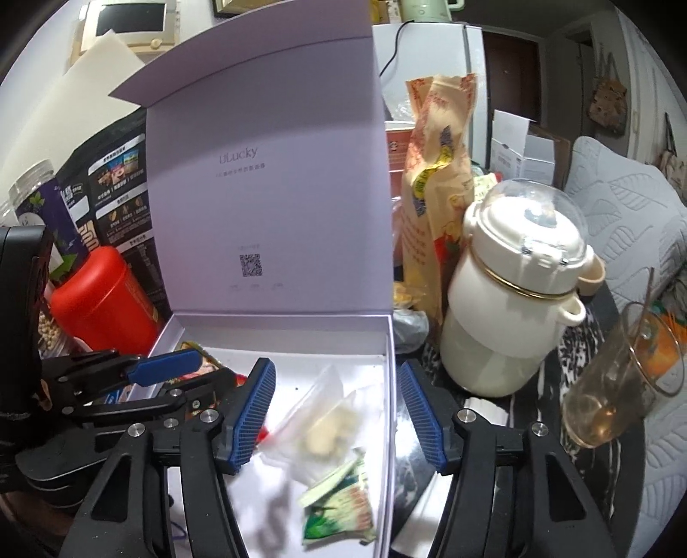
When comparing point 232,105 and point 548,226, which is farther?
point 232,105

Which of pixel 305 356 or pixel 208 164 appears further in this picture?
pixel 305 356

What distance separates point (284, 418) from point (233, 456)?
151 mm

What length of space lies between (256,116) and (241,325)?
17.9cm

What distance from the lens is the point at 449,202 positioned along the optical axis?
0.152m

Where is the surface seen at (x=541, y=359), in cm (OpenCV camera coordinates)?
(14.7, 4.8, 14.6)

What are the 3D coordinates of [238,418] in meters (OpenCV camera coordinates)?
(-0.033, 0.042, 0.077)

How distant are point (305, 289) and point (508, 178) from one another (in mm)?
562

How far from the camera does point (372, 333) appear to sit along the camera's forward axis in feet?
0.706

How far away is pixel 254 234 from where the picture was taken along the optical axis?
0.194 m

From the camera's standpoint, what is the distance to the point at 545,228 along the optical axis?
0.343 feet

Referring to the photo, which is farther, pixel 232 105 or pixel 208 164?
pixel 208 164

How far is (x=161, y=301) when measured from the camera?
0.261m

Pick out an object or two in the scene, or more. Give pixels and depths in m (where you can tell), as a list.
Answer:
- clear bag (330,424)
- green packet (338,510): 0.141 m
- white jug (510,317): 0.128 m
- glass (618,386)

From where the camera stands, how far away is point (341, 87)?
14.4 cm

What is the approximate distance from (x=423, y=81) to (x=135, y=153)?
11.33 inches

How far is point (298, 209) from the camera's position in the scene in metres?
0.182

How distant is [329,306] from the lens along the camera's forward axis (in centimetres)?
20.8
